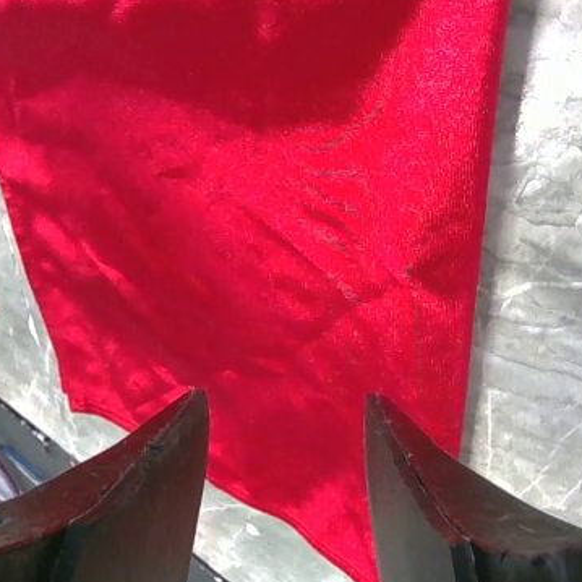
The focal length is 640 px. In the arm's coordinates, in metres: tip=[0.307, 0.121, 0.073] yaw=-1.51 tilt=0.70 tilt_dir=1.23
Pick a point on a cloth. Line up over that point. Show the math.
Cloth: pixel (237, 138)
Spot straight below the gripper: (410, 304)
Offset right in the image ≈ -0.064 m
Offset up in the image ≈ 0.036 m
Image right, in the arm's axes = (cos(yaw), sin(yaw)) = (cos(-1.51), sin(-1.51)) = (0.061, -0.998)
Image up, in the arm's axes = (-sin(yaw), cos(yaw)) = (0.998, 0.061)
Move = offset right × image right + offset up × image up = -0.064 × (0.061, -0.998) + 0.036 × (0.998, 0.061) = (0.032, 0.066) m
Target = tip + move = (0.307, 0.121) + (0.032, 0.066) = (0.339, 0.187) m
Distance to move = √(0.032² + 0.066²) = 0.073 m
Lined up before the move (within 0.02 m)? 0.073 ≥ 0.02, so no
